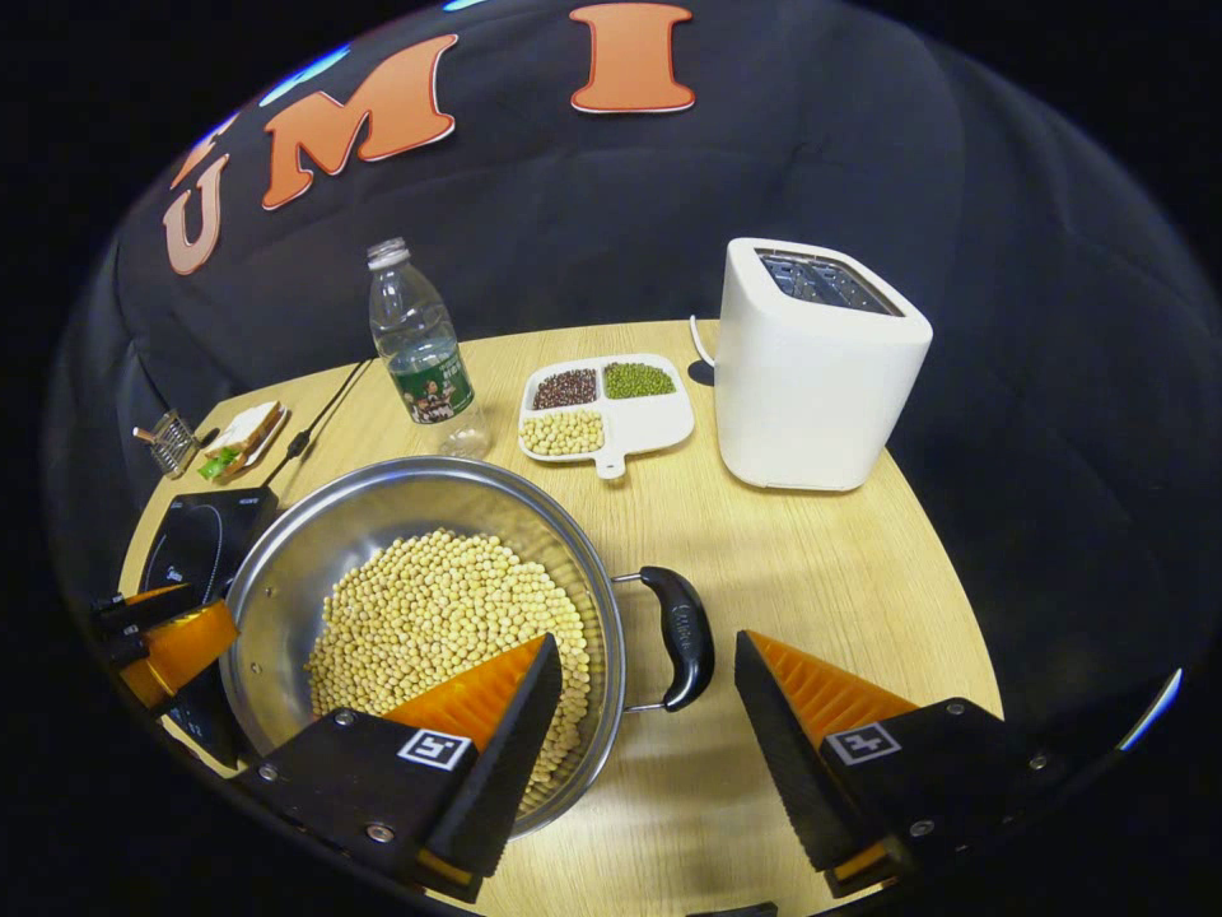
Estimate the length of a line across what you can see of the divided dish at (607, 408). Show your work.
True span ≈ 15.3 cm
Edge pixels: (519, 428), (692, 408)
Span in pixels = √((692 - 519)² + (428 - 408)²) = 174 px
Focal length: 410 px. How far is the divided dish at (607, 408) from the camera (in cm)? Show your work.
Depth = focal length · true span / span in pixels = 410 · 15.3 / 174 = 36.1 cm
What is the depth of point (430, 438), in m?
0.31
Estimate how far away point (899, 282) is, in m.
0.50
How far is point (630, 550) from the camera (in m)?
0.27
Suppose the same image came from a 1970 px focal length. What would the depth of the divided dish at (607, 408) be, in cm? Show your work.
Depth = focal length · true span / span in pixels = 1970 · 15.3 / 174 = 173.2 cm
